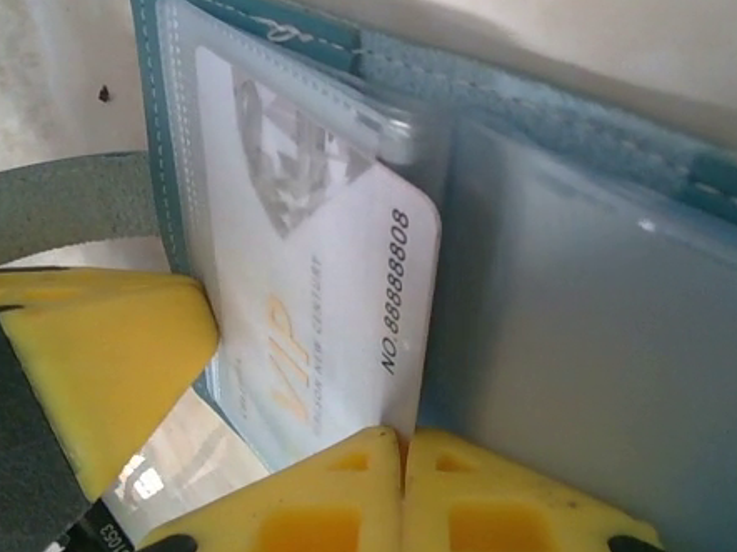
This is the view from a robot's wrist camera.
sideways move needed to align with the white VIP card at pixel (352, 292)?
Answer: Left 0.7 cm.
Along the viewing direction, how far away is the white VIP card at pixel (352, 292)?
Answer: Around 8.8 cm.
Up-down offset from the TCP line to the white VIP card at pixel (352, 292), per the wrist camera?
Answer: Up 2.5 cm.
